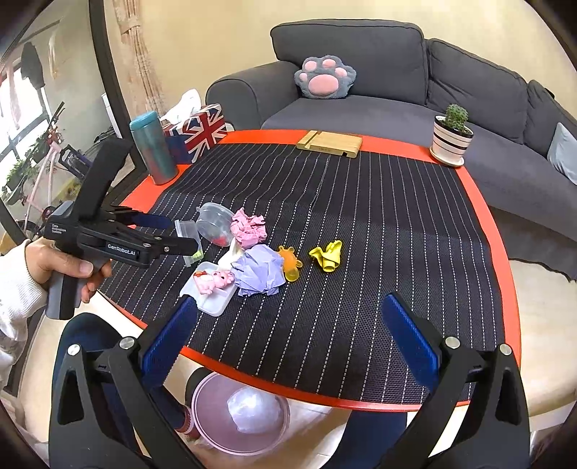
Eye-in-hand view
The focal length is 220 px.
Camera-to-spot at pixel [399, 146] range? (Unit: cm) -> 43.5
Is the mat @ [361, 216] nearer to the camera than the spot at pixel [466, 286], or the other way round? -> spot at pixel [466, 286]
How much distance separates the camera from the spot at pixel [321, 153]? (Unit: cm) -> 42.7
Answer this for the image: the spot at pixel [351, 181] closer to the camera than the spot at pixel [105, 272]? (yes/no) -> no
